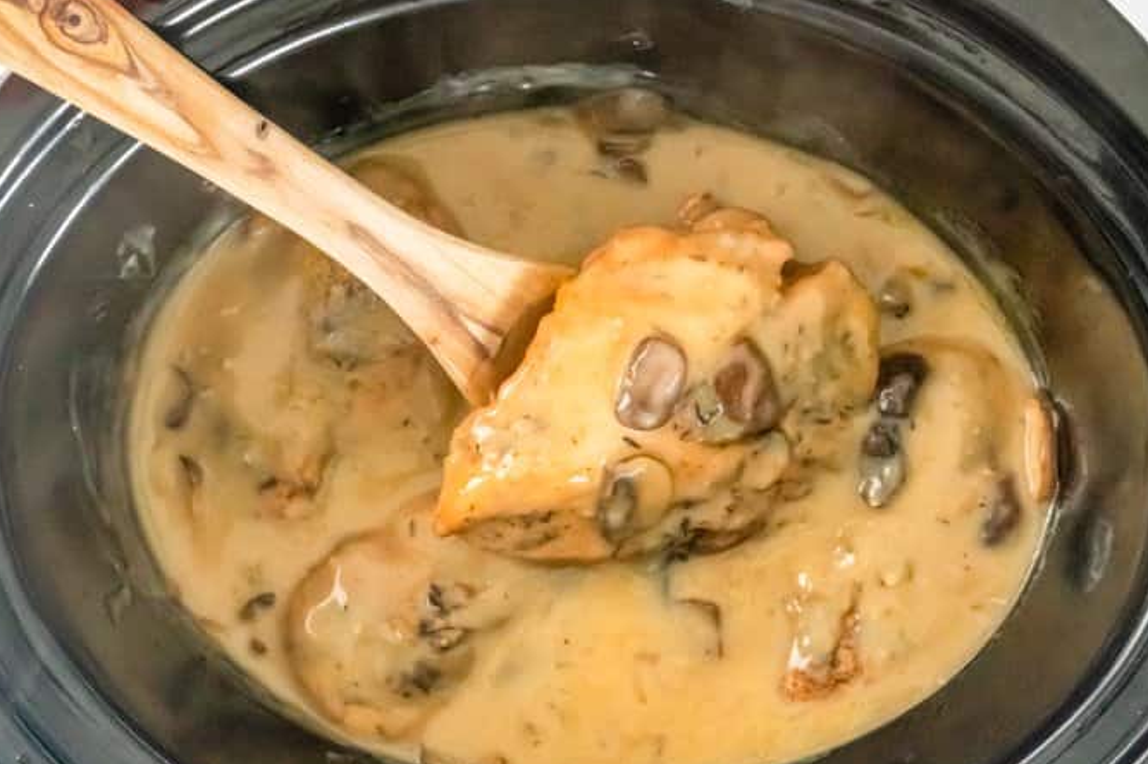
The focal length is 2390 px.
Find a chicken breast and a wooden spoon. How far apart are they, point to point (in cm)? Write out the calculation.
Chicken breast: at (666, 396), depth ≈ 50.9 cm
Wooden spoon: at (233, 148), depth ≈ 49.6 cm
Gap across the image ≈ 10.4 cm
Depth gap = 50.9 - 49.6 = 1.3 cm
Total distance = √(gap across the image² + depth gap²) = √(10.4² + 1.3²) = 10.5 cm
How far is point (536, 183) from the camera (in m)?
0.57
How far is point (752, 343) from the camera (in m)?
0.52
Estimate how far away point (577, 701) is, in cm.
56.0
